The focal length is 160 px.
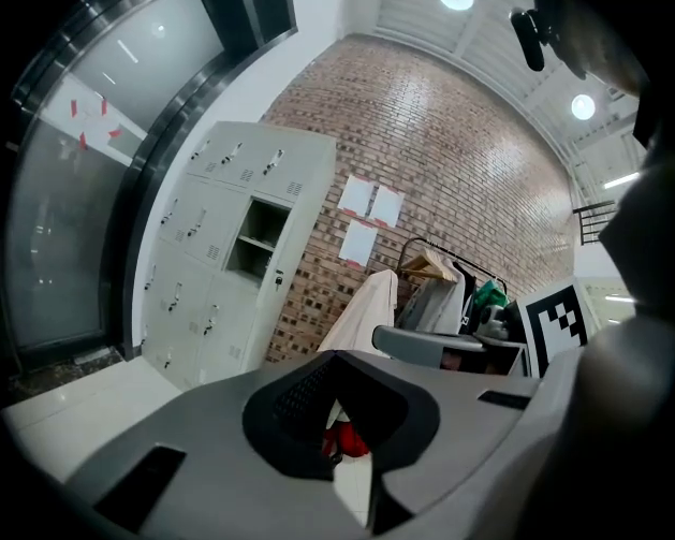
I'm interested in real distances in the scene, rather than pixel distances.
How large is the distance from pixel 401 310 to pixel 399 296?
0.114 metres

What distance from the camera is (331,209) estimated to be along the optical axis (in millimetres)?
1175

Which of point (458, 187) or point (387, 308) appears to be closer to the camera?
point (387, 308)

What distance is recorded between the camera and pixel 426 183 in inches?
47.87

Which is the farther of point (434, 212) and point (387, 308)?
point (434, 212)

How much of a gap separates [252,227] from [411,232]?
1.138 meters

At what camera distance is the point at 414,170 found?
121.2 centimetres

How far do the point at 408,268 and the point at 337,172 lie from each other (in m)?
0.934

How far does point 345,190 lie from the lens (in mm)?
1178

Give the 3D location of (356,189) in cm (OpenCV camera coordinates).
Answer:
(15.2, -63.1, 118.0)

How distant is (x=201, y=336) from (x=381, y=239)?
4.371ft

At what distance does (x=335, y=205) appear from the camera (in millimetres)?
1177

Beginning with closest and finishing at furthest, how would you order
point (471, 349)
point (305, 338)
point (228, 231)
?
point (471, 349)
point (228, 231)
point (305, 338)

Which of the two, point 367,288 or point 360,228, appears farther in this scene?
point 360,228

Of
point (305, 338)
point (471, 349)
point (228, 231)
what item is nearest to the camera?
point (471, 349)

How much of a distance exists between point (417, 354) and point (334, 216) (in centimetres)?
116.4

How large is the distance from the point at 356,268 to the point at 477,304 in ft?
3.164

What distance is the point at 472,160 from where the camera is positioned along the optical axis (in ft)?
4.126

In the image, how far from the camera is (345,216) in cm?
117.8

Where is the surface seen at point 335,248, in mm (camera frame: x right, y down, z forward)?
(-16, -158, 1172)

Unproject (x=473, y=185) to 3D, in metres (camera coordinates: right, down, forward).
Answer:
(1.400, -0.864, 1.249)

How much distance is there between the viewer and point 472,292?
71.2 cm

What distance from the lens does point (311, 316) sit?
116.2 cm
